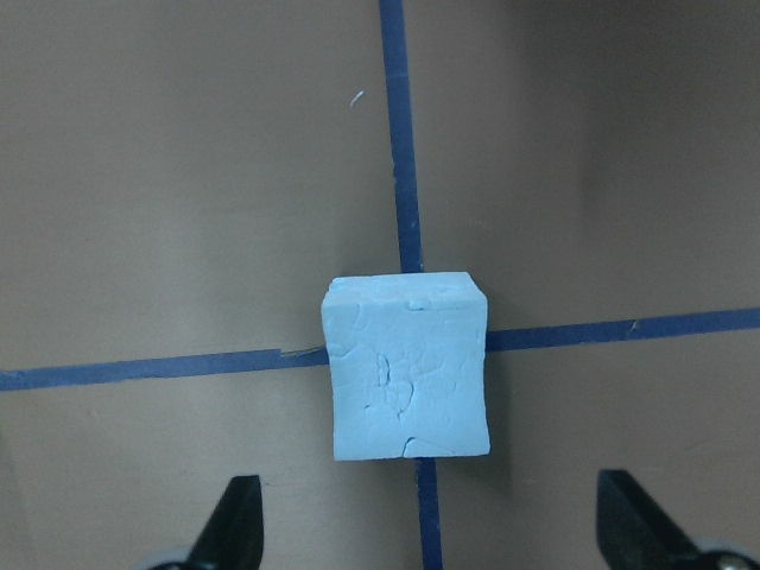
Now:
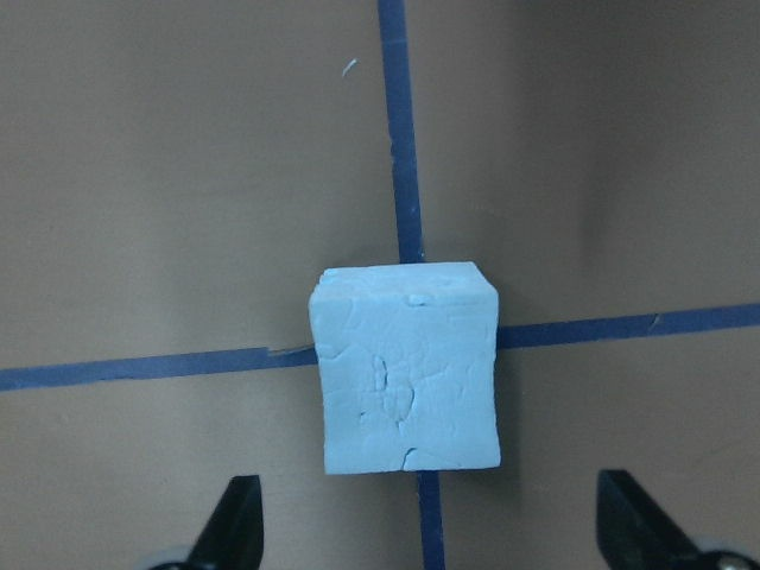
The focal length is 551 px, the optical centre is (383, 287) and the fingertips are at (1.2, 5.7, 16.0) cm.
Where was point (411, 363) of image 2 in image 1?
[411, 361]
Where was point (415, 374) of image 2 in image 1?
[414, 371]
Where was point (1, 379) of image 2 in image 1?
[37, 377]
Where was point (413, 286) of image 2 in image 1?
[413, 293]
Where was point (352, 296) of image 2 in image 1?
[358, 301]
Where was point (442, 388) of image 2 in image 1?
[438, 384]
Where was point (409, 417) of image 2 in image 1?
[408, 409]
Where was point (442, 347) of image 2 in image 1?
[438, 346]
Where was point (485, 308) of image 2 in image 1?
[476, 312]
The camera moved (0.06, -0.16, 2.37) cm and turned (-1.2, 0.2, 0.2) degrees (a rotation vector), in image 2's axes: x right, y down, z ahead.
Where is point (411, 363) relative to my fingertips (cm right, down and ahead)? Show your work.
Match in image 1: (411, 361)
Lens distortion: small
Corrected for the turn = (411, 361) rotated by (1.2, -0.2, -0.2) degrees = (409, 349)
Shift in y = 349 − 363 = -14 px
Pixels from centre = 349 − 287 = 62 px
Depth = (focal length × move down − pixels from centre × move ahead) ÷ shift = (551 × (-0.16) − 62 × 2.37) ÷ (-14) = (-88.16 − 146.94) ÷ (-14) = -235.1 ÷ (-14) = 16.8 cm
Right of the camera = (x − centre x) × depth ÷ focal length = (411 − 383) × 16.8 ÷ 551 = 0.9 cm
Down from the camera = (y − centre y) × depth ÷ focal length = (363 − 287) × 16.8 ÷ 551 = 2.3 cm
Offset = (right, down, depth) − fingertips = (0.9, 2.3, 16.8) − (1.2, 5.7, 16.0) = (-0.3, -3.4, 0.8) cm
Between the fingers? no
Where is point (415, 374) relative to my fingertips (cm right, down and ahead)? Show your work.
Match in image 1: (414, 371)
Lens distortion: small
Corrected for the turn = (414, 371) rotated by (1.2, -0.2, -0.2) degrees = (412, 359)
Shift in y = 359 − 374 = -15 px
Pixels from centre = 359 − 287 = 72 px
Depth = (focal length × move down − pixels from centre × move ahead) ÷ shift = (551 × (-0.16) − 72 × 2.37) ÷ (-15) = (-88.16 − 170.64) ÷ (-15) = -258.8 ÷ (-15) = 17.3 cm
Right of the camera = (x − centre x) × depth ÷ focal length = (415 − 383) × 17.3 ÷ 551 = 1.0 cm
Down from the camera = (y − centre y) × depth ÷ focal length = (374 − 287) × 17.3 ÷ 551 = 2.7 cm
Offset = (right, down, depth) − fingertips = (1.0, 2.7, 17.3) − (1.2, 5.7, 16.0) = (-0.2, -3.0, 1.3) cm
Between the fingers? no
